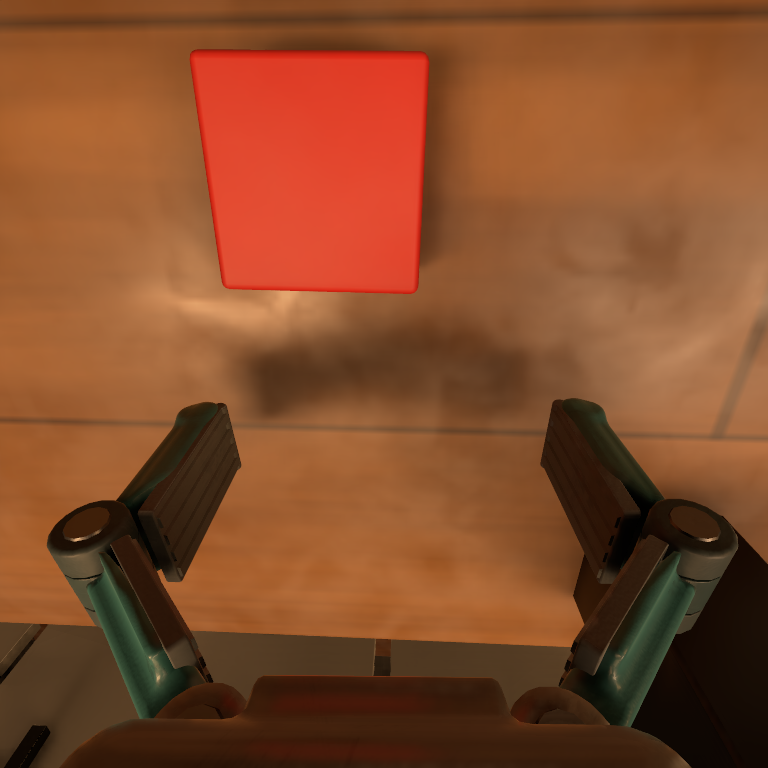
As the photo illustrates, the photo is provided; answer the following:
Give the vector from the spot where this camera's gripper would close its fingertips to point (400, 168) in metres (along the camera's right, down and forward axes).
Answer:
(0.002, -0.063, -0.039)

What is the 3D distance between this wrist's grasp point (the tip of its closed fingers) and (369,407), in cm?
2.3

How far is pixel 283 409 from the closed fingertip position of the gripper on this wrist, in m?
0.045

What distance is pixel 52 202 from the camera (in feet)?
0.431

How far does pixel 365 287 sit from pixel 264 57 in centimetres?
5.1

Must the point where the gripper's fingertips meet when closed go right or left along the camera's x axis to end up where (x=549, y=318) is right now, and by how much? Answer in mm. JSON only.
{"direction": "right", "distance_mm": 52}

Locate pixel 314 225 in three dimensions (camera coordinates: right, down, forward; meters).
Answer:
(-0.016, -0.037, 0.102)

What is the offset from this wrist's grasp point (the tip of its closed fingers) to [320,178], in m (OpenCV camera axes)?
(-0.016, -0.061, -0.038)

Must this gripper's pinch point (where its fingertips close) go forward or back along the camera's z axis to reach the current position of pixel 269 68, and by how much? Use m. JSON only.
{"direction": "back", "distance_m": 0.046}

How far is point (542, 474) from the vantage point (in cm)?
16.6

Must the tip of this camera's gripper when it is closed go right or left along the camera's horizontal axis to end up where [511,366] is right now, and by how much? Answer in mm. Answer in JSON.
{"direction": "right", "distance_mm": 42}

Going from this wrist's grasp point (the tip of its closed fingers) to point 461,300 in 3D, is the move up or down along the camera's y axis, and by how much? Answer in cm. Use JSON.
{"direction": "up", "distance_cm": 4.2}

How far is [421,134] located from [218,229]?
2.03 inches

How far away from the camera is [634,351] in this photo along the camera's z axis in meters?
0.143

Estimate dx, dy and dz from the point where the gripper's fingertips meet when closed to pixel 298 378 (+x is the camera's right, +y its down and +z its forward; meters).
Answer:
(-0.032, -0.017, 0.017)

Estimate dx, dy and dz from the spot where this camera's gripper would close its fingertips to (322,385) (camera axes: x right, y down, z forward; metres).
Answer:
(-0.023, -0.014, 0.018)

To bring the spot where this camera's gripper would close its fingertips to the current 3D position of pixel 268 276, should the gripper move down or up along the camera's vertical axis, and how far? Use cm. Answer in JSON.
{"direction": "up", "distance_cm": 4.2}

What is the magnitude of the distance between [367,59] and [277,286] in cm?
5.2

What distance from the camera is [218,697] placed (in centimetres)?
6.1

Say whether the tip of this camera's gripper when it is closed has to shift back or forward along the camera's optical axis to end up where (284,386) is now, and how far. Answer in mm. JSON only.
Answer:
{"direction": "forward", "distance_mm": 19}
